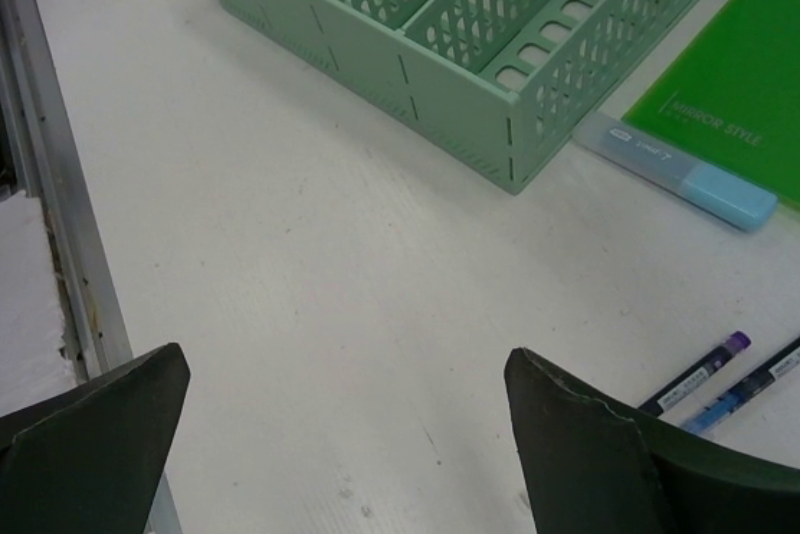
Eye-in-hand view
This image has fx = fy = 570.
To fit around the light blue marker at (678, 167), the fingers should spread 2.3 centimeters.
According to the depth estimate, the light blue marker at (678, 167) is 32.0 centimeters from the camera.
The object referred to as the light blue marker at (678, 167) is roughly 11.6 centimeters long.
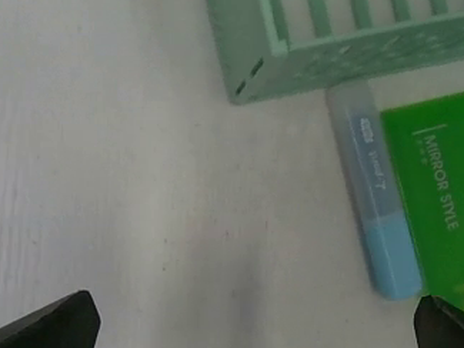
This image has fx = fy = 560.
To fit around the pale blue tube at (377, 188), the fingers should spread 2.5 centimeters.
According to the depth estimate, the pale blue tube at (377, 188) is 29.3 centimeters from the camera.
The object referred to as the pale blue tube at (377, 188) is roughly 11.6 centimeters long.
